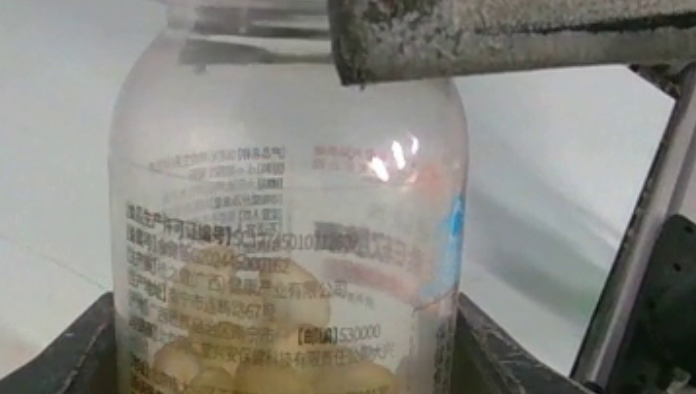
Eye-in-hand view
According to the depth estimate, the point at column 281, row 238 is 9.9cm from the camera.
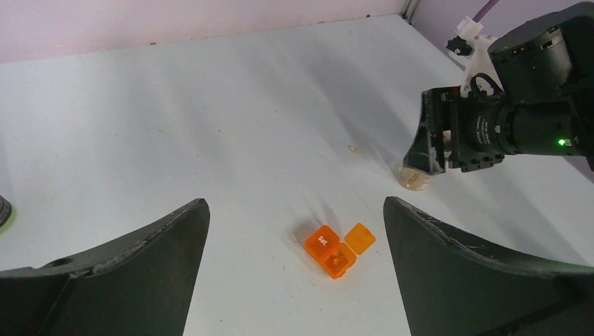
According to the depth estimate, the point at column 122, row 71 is 51.6cm from the camera.
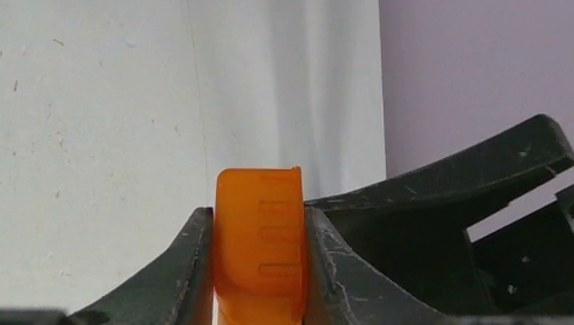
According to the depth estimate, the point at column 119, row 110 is 32.2cm from the camera.
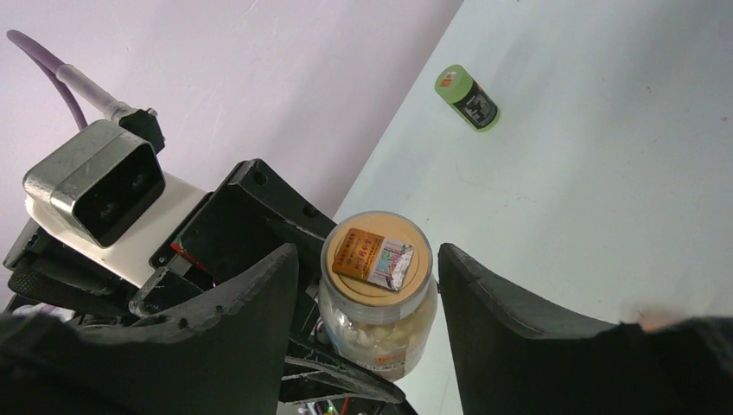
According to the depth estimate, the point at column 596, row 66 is 49.0cm from the camera.
